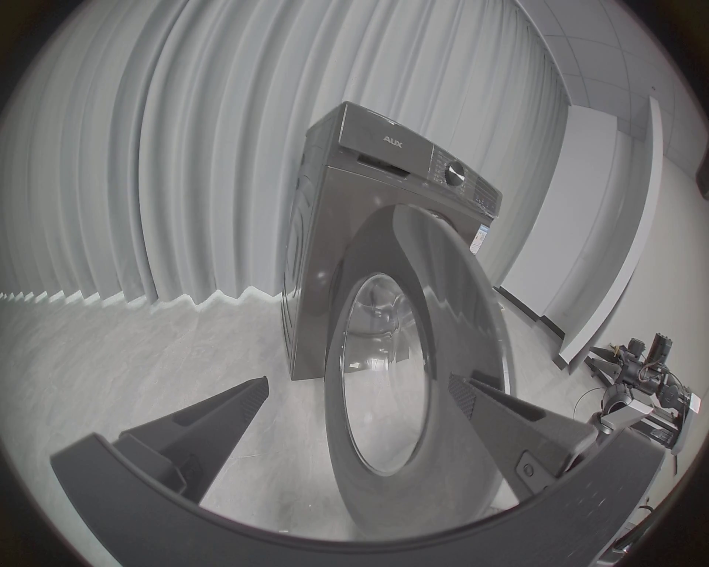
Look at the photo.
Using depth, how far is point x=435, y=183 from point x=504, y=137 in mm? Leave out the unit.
1395
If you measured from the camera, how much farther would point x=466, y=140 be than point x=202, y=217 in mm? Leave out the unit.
237
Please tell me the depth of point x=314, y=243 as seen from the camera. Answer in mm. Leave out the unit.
391
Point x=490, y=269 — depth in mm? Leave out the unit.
1880
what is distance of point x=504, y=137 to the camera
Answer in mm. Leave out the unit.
972
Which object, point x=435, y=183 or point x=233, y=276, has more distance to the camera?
point x=233, y=276
